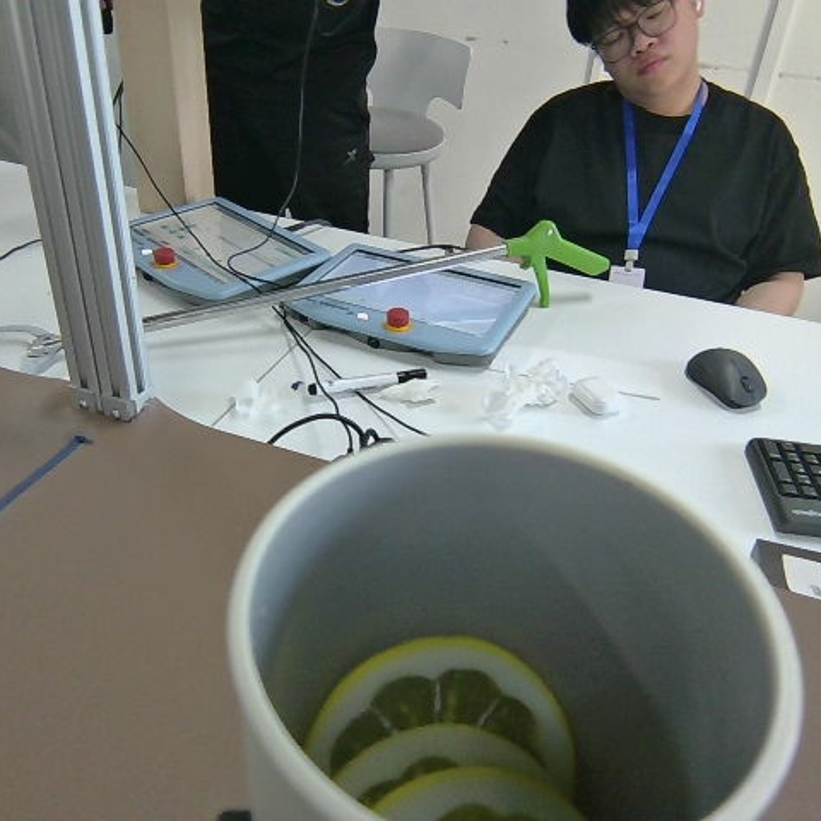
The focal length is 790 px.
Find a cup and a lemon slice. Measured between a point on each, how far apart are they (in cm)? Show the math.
Cup: at (527, 546), depth ≈ 15.9 cm
Lemon slice: at (462, 794), depth ≈ 14.7 cm
Offset in the image plane ≈ 4.6 cm
Depth offset = 15.9 - 14.7 = 1.2 cm
Total distance = sqrt(offset in the image plane^2 + depth offset^2) = sqrt(4.6^2 + 1.2^2) = 4.8 cm
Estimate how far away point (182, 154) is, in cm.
127.4
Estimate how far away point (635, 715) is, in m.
0.150
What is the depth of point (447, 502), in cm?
15.6
